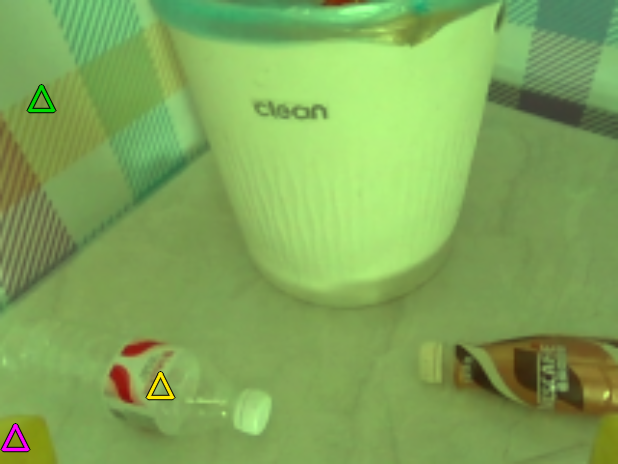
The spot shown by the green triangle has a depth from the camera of 54 cm.
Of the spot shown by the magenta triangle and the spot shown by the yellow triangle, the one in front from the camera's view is the spot shown by the magenta triangle.
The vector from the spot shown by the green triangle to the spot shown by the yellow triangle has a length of 31 cm.
